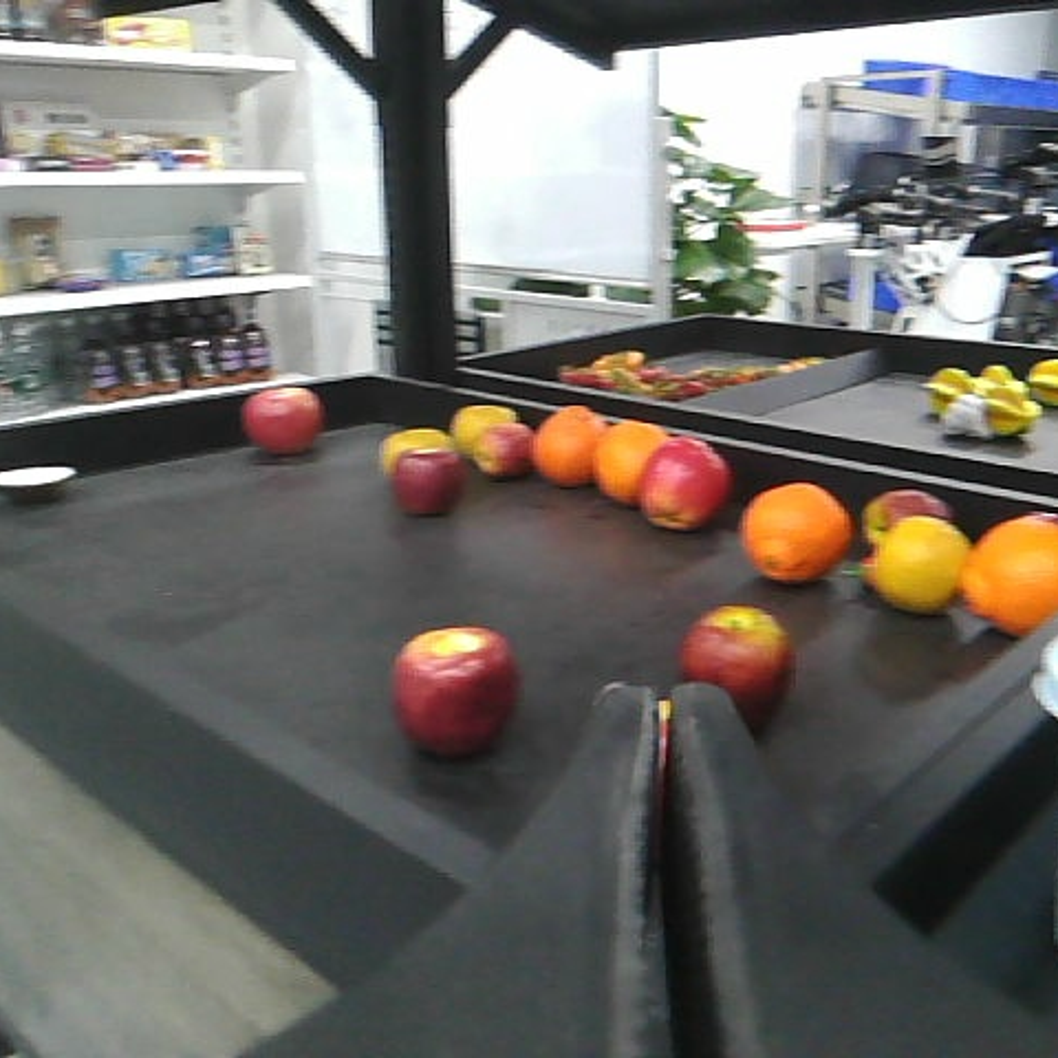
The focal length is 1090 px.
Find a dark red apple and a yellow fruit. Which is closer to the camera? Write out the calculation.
Dark red apple: pixel (281, 417), depth ≈ 141.0 cm
Yellow fruit: pixel (922, 549), depth ≈ 90.1 cm
Comparison: 90.1 < 141.0
Closer to the camera: yellow fruit
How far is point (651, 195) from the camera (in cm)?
214.1
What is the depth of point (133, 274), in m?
3.177
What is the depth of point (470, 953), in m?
0.069
